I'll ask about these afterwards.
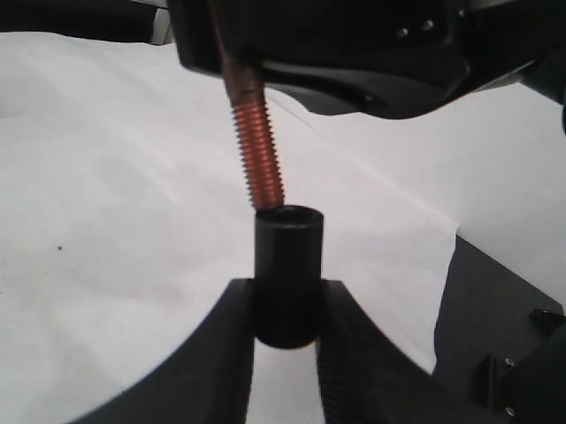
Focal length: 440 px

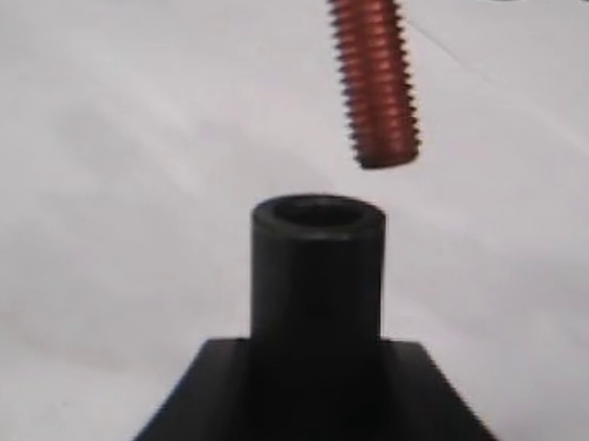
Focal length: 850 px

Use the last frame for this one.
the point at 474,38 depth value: 70.2 centimeters
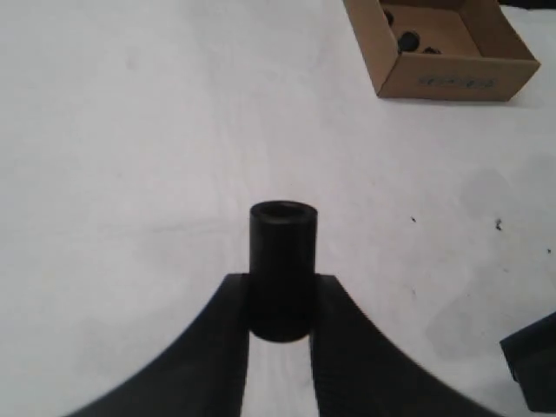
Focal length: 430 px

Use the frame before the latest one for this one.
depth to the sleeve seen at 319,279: 10.6 centimeters
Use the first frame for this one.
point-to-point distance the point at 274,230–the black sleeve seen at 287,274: 1.1 centimeters
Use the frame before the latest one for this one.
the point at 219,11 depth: 59.1 centimeters
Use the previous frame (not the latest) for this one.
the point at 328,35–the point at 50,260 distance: 36.7 centimeters
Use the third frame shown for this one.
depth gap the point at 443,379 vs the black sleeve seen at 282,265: 16.4 centimeters
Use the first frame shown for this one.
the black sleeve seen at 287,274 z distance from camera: 10.6 centimeters
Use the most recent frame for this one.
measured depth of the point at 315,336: 10.6 centimeters
